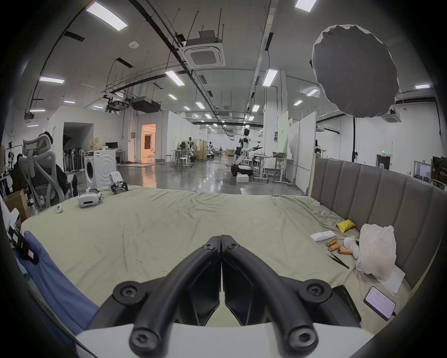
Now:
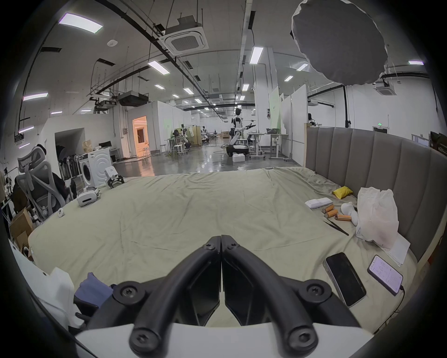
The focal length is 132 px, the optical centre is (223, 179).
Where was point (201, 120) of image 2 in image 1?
[208, 135]
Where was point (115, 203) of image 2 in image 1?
[117, 212]
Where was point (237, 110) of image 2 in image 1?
[246, 130]
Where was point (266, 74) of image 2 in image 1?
[277, 97]
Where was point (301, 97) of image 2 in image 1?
[310, 123]
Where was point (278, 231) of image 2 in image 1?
[284, 263]
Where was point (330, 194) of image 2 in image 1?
[334, 227]
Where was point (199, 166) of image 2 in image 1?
[201, 182]
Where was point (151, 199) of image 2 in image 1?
[157, 215]
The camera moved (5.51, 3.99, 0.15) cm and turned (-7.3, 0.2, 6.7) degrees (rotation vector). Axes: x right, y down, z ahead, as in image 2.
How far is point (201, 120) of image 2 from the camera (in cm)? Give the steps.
In image 1: (208, 135)
Lens distortion: small
With the camera's turn undone = (208, 135) rotated by (7.3, -0.2, -6.7) degrees = (200, 118)
Disparity in y = 118 - 120 = -2 px, too small to triangulate
Depth by eye ≈ 676.8 cm
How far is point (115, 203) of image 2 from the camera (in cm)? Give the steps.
In image 1: (117, 212)
Lens distortion: too large to triangulate
Depth by eye ≈ 59.1 cm
